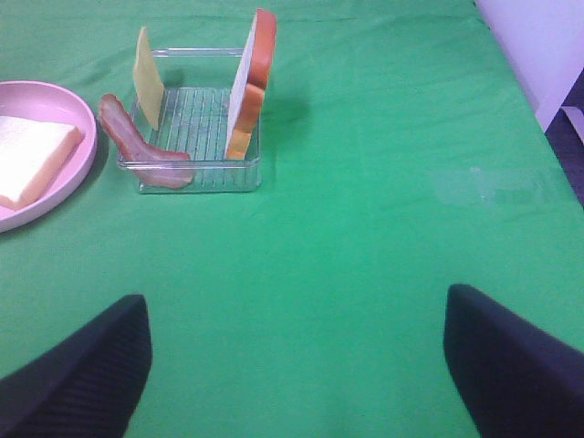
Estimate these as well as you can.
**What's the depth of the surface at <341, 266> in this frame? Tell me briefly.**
About 409mm from the camera.

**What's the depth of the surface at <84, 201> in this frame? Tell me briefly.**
About 450mm from the camera.

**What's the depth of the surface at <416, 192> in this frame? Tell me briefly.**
About 467mm from the camera.

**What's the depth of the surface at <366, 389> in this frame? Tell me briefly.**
About 341mm from the camera.

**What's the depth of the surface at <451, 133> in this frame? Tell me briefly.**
About 525mm from the camera.

